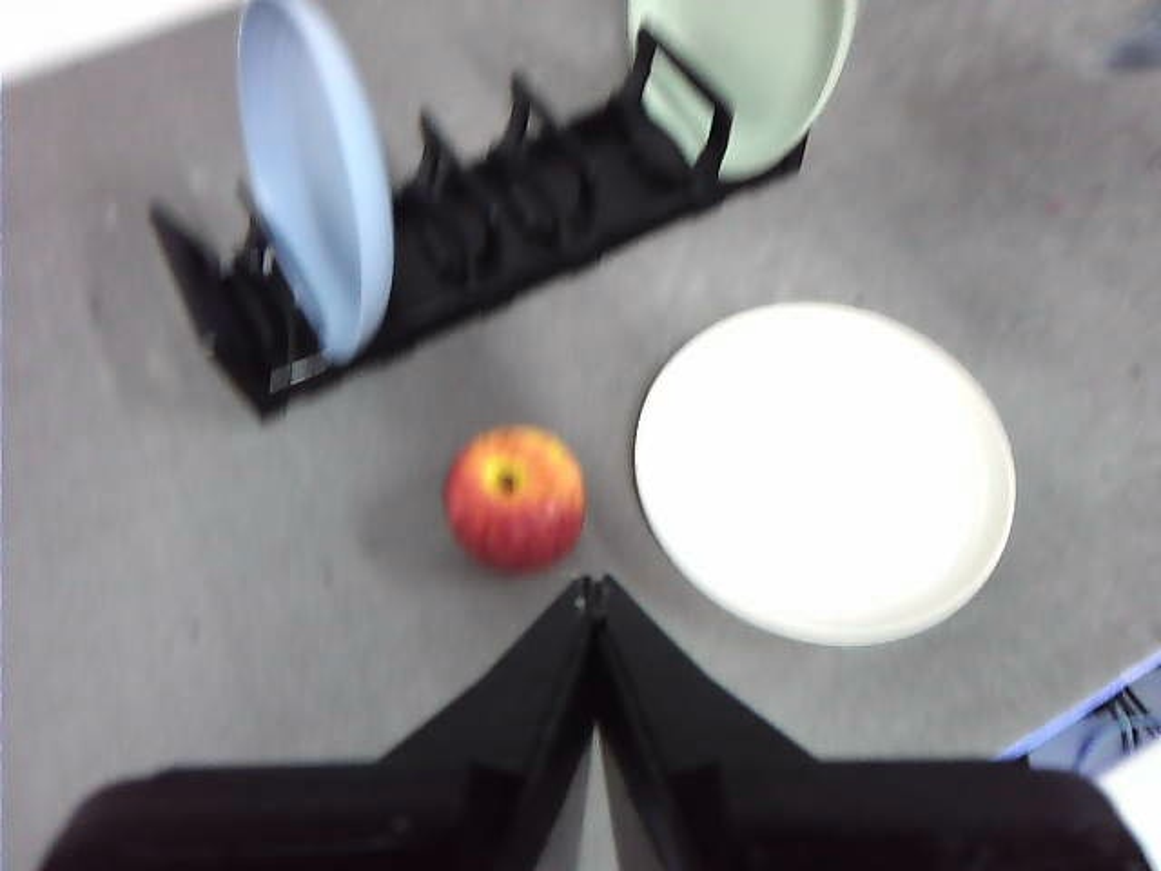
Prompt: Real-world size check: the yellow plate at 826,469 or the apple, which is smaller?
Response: The apple.

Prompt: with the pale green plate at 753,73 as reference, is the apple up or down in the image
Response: Down.

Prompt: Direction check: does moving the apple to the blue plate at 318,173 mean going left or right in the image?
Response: Left.

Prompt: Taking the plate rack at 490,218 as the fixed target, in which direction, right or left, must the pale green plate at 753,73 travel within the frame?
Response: Left.

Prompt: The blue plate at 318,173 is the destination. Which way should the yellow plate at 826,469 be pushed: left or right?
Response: Left.

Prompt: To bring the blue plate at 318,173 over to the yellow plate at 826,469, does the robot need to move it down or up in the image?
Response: Down.

